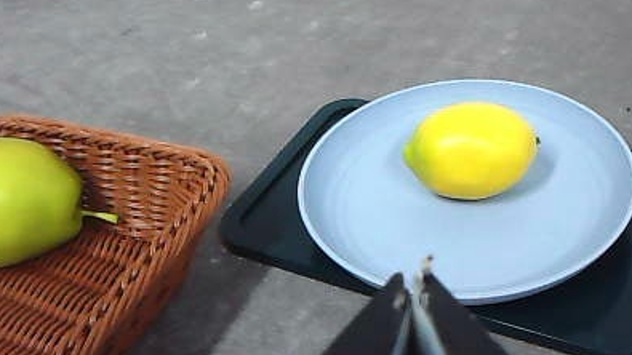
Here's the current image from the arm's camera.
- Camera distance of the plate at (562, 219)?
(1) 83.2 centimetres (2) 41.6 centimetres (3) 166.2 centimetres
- (2) 41.6 centimetres
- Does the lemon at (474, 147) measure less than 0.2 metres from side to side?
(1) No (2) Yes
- (2) Yes
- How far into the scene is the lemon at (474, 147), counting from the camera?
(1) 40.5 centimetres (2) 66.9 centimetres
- (1) 40.5 centimetres
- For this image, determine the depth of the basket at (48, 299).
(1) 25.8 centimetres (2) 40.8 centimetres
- (2) 40.8 centimetres
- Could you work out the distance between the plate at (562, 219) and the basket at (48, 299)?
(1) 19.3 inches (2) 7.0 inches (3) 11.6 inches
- (3) 11.6 inches
